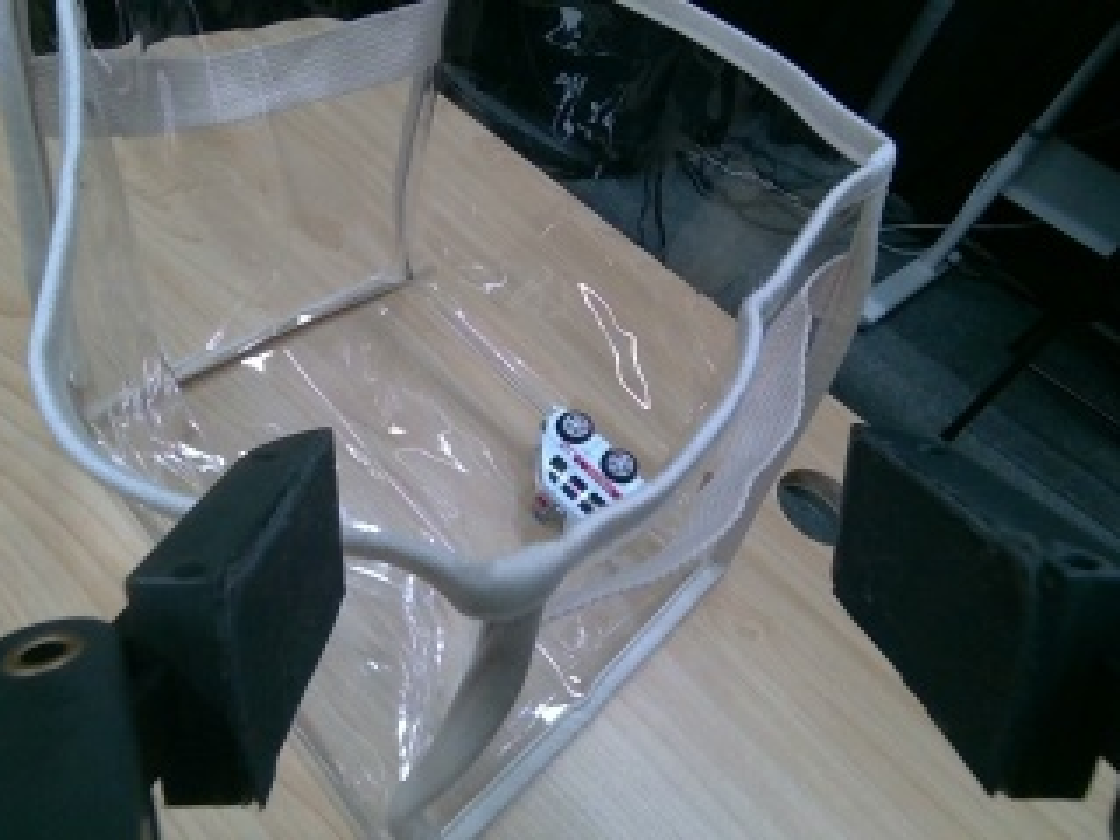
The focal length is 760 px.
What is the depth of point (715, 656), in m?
0.338
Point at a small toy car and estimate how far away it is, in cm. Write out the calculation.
Position in the image: (582, 470)
Endpoints: (541, 464), (635, 473)
Size in the image = sqrt((635 - 541)^2 + (473 - 464)^2) = 94 px
True size: about 4.3 cm
Distance = focal length * true size / size in the image = 760 * 4.3 / 94 = 34.8 cm
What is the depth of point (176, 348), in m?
0.374
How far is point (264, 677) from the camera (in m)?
0.072
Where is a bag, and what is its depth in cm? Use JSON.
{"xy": [477, 313], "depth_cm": 44.0}
